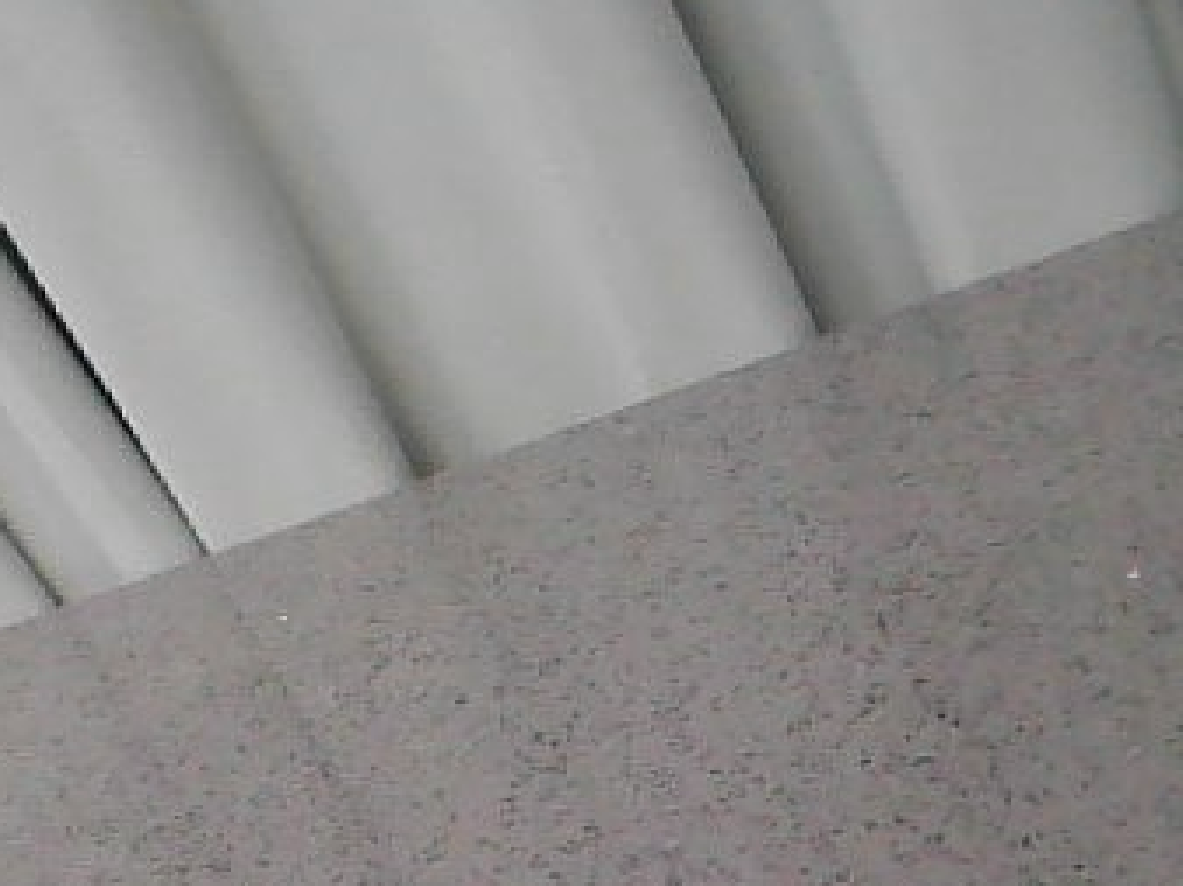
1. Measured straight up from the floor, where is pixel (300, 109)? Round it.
15 cm
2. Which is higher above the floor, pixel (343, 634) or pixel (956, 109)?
Pixel (956, 109)
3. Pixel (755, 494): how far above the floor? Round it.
0 cm
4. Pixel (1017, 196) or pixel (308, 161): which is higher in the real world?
Pixel (308, 161)
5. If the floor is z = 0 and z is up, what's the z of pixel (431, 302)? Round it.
6 cm
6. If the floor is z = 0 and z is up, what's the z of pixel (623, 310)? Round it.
4 cm
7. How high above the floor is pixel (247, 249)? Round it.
11 cm
